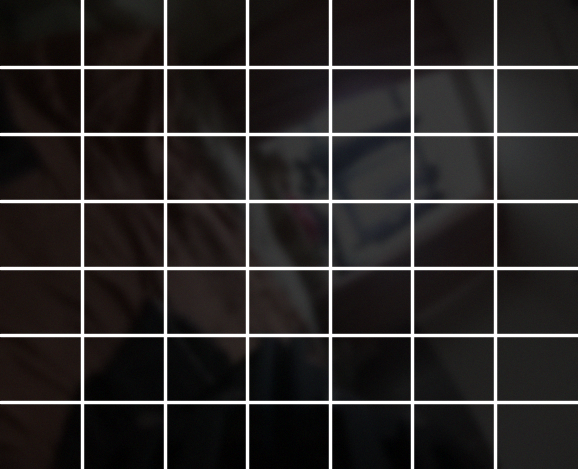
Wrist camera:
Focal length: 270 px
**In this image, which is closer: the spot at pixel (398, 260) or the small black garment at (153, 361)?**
small black garment at (153, 361)

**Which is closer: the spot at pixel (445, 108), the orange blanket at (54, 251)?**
orange blanket at (54, 251)

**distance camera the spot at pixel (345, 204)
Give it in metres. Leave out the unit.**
2.39

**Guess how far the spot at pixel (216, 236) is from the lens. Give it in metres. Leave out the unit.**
0.81

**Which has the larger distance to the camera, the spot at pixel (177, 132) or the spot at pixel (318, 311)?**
spot at pixel (318, 311)

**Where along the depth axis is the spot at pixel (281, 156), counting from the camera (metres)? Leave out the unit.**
1.77

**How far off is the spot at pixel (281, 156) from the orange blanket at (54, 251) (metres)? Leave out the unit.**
1.62

